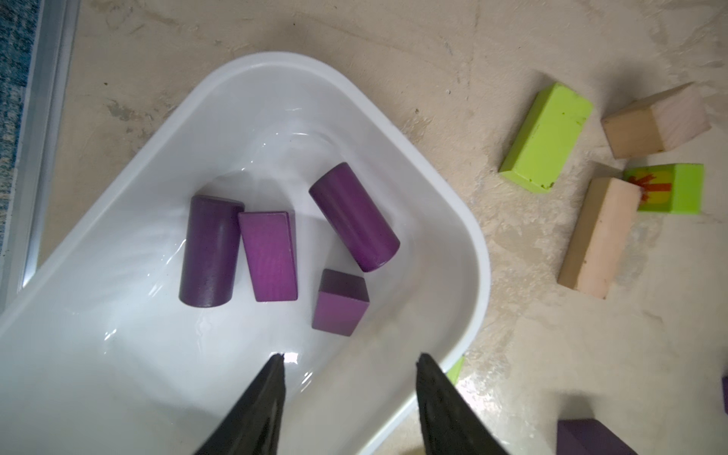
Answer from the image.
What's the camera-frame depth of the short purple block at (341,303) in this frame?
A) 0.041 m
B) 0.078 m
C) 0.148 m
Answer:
C
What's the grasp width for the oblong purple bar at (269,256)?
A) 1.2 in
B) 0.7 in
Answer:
A
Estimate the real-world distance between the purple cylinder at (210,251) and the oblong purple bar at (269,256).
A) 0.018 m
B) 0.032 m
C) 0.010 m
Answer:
B
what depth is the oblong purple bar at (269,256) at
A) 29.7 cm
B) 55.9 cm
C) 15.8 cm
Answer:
C
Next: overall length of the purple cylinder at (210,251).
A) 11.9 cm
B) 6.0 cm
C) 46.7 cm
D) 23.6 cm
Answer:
B
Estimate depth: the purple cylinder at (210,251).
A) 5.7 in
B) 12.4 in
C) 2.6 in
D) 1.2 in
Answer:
A
